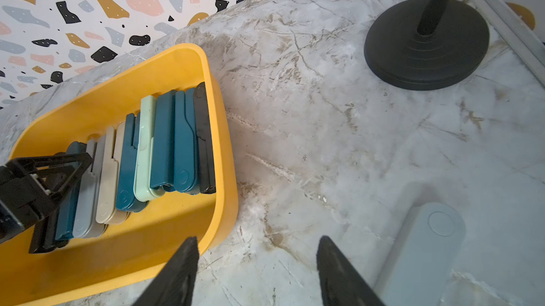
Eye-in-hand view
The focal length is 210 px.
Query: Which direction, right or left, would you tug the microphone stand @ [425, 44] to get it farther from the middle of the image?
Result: right
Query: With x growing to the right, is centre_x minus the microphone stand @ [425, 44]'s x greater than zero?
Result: no
